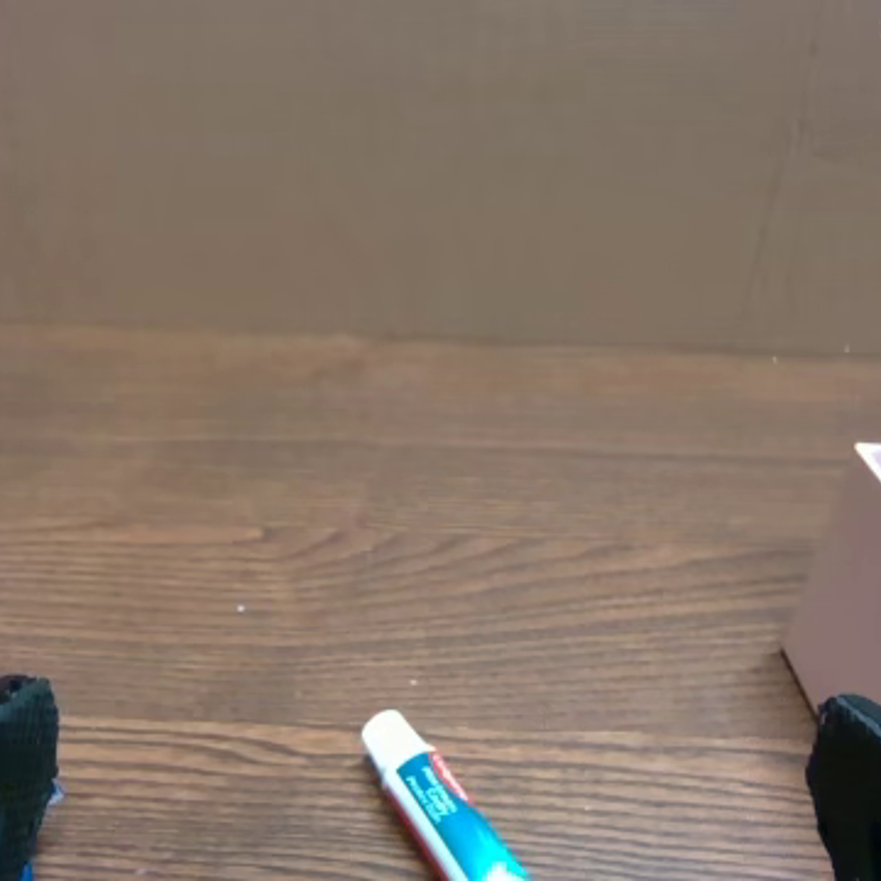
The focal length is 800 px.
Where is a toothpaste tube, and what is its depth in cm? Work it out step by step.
Position in the image: (436, 811)
Opposite edges: (410, 827), (461, 789)
Size in the image = sqrt((461 - 410)^2 + (827 - 789)^2) = 64 px
Physical size ≈ 1.9 cm
Distance = focal length * physical size / size in the image = 800 * 1.9 / 64 = 23.8 cm
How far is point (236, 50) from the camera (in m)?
0.508
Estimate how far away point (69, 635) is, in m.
0.331
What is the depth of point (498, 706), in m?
0.309
